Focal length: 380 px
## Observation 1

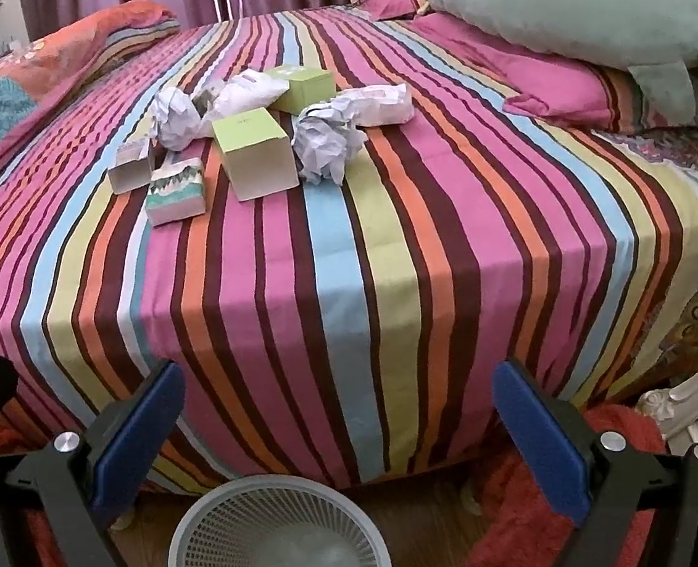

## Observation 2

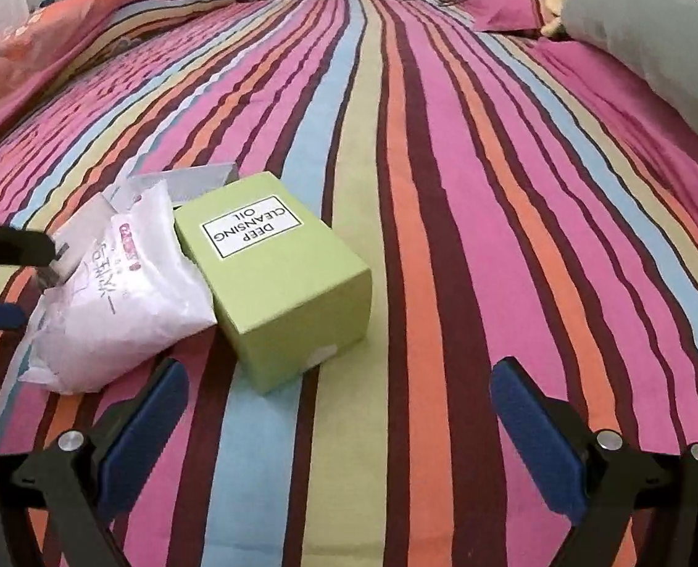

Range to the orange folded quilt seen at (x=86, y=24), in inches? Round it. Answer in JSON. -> {"value_in": 20}
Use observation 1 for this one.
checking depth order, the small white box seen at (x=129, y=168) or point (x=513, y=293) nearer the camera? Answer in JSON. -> {"value": "point (x=513, y=293)"}
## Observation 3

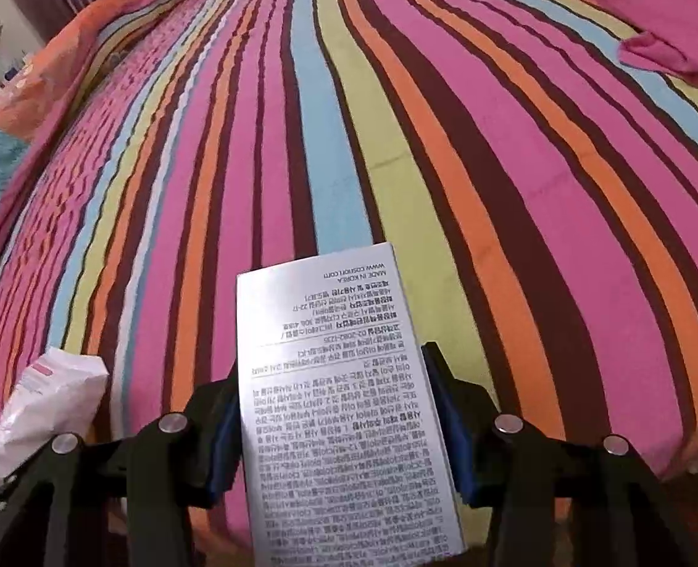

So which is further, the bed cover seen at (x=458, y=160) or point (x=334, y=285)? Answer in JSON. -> {"value": "bed cover seen at (x=458, y=160)"}
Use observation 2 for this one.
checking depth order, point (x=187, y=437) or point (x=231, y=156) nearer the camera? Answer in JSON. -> {"value": "point (x=187, y=437)"}
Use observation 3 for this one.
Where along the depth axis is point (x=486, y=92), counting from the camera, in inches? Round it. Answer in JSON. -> {"value_in": 9}
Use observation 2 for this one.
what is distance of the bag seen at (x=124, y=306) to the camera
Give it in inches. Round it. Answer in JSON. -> {"value_in": 5}
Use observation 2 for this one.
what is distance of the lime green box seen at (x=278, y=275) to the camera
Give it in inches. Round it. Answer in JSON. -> {"value_in": 6}
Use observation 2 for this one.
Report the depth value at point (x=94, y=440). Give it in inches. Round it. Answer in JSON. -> {"value_in": 3}
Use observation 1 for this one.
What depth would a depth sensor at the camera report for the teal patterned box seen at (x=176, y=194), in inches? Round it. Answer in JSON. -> {"value_in": 11}
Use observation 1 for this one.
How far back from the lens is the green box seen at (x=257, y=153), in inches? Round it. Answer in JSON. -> {"value_in": 11}
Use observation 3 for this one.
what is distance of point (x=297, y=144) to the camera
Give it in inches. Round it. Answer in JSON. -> {"value_in": 10}
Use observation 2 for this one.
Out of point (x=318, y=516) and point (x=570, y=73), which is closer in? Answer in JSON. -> {"value": "point (x=318, y=516)"}
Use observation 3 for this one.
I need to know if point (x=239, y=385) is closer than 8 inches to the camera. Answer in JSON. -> {"value": true}
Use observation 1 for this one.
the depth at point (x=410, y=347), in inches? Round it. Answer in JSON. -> {"value_in": 11}
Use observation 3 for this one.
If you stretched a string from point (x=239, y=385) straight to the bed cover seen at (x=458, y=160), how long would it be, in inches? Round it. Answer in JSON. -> {"value_in": 7}
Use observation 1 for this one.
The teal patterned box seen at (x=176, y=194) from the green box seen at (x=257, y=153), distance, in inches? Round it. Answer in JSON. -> {"value_in": 3}
